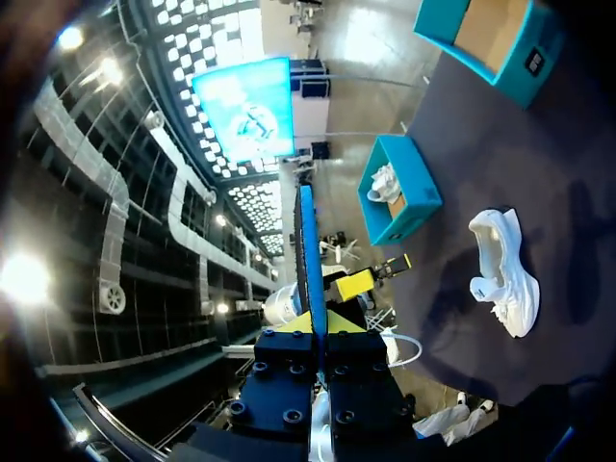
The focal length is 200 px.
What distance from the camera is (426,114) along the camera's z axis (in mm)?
520

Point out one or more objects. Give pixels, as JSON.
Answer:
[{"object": "insole", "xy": [308, 250]}, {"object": "shoe", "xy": [505, 270]}]

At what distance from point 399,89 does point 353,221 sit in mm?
2861

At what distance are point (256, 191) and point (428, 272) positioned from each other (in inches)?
294.98

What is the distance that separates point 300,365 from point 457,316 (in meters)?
0.65

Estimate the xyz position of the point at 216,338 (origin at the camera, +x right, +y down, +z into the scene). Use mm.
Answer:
(-3713, 3579, 5803)

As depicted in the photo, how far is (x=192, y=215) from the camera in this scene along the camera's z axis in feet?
19.10

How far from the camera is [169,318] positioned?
406.8cm

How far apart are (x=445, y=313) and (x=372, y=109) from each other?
2.89 meters

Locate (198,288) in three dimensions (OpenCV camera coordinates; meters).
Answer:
(-3.928, 1.649, 5.497)

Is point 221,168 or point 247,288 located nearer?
point 221,168

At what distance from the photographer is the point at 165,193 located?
464.9cm

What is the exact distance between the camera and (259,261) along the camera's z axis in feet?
25.15

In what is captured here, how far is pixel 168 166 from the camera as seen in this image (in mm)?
4579

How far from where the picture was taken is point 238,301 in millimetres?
7014

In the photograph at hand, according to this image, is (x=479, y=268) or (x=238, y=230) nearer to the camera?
(x=479, y=268)

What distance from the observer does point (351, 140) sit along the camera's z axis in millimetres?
3615

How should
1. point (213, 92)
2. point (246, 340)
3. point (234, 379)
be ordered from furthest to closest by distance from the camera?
point (246, 340)
point (234, 379)
point (213, 92)
